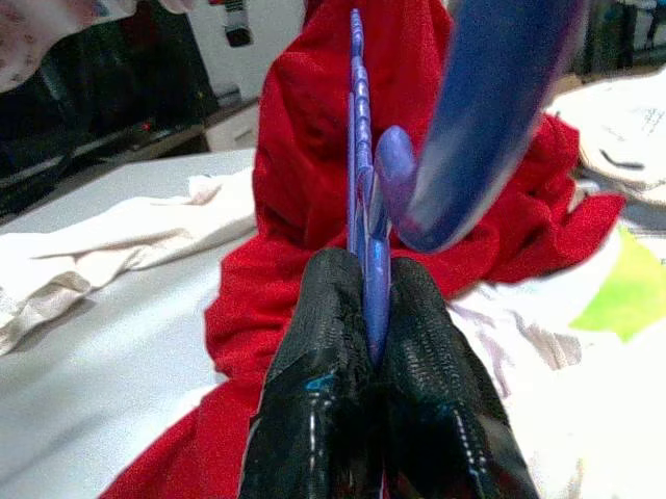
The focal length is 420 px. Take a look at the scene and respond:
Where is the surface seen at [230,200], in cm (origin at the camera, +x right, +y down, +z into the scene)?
(-12.0, -6.0, 52.3)

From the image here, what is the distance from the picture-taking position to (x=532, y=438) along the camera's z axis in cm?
14.5

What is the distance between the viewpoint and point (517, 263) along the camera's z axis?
19.7cm

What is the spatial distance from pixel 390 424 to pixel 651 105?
1.160 feet

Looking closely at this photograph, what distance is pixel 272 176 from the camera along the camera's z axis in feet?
0.851

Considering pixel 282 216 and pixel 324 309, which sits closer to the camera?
pixel 324 309

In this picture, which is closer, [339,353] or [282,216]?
[339,353]

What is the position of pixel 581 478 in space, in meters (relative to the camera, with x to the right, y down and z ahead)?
(0.081, 0.073, 0.134)

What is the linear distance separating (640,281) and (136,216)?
48.5 centimetres

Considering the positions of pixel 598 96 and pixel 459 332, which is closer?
pixel 459 332

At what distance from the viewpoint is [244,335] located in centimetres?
25.4

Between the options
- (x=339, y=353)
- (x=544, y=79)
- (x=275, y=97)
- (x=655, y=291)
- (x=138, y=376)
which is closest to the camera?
(x=544, y=79)

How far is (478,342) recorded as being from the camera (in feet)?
0.599

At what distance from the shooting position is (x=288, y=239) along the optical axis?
277 millimetres

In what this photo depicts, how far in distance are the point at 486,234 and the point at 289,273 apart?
121 millimetres

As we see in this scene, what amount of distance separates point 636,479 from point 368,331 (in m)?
0.119

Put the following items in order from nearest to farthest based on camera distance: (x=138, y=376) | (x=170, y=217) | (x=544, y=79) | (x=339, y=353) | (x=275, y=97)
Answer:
(x=544, y=79), (x=339, y=353), (x=275, y=97), (x=138, y=376), (x=170, y=217)

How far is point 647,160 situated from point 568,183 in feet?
0.235

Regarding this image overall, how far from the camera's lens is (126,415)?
10.55 inches

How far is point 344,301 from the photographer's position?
7.0 cm

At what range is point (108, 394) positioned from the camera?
0.289 metres

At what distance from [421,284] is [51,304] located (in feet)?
1.441

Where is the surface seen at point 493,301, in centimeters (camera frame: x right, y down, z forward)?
(7.7, 2.5, 19.5)
